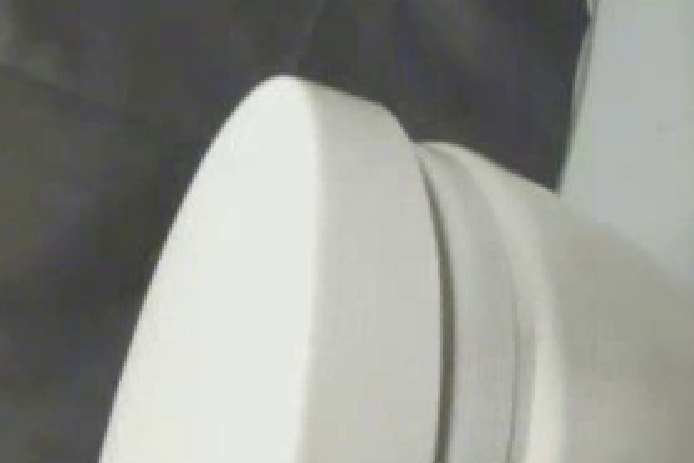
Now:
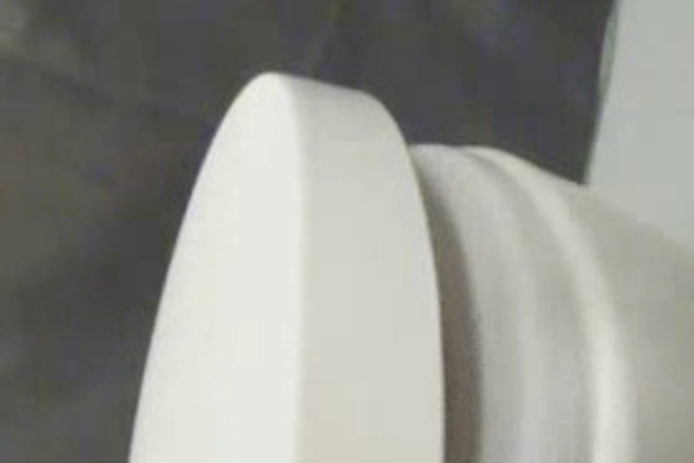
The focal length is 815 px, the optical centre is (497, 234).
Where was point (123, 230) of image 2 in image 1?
[96, 234]
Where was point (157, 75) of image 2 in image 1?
[138, 83]
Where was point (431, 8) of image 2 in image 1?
[407, 24]
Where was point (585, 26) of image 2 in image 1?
[560, 44]
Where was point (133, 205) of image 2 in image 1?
[107, 210]
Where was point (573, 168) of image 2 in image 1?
[548, 180]
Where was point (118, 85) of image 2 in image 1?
[96, 92]
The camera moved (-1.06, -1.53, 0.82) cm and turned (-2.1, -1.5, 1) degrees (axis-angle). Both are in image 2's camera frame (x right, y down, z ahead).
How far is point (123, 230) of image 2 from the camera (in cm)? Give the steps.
Match in image 1: (96, 234)
Lens distortion: too large to triangulate
Depth by eye ≈ 69.7 cm
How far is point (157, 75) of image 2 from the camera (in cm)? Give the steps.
Match in image 1: (138, 83)
Lens distortion: too large to triangulate
Depth by eye ≈ 73.2 cm
